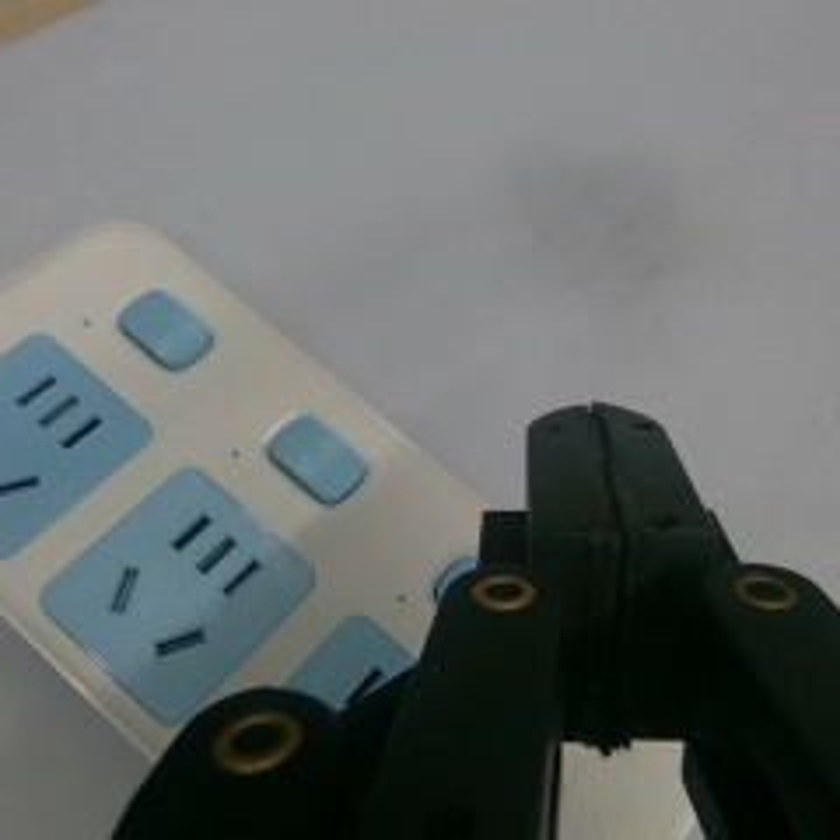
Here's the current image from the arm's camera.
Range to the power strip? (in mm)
It's about 137 mm away.
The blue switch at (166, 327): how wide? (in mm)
12 mm, roughly.
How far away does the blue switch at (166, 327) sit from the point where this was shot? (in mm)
Roughly 153 mm from the viewpoint.
